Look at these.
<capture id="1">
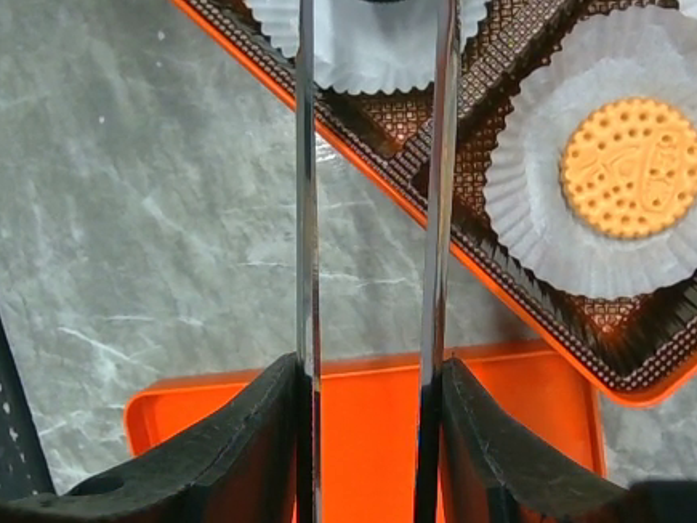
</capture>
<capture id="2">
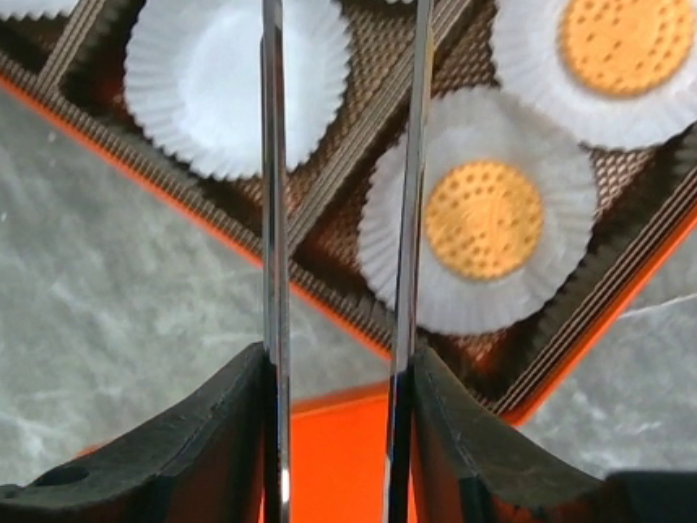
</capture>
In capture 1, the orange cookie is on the right.
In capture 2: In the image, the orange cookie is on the right.
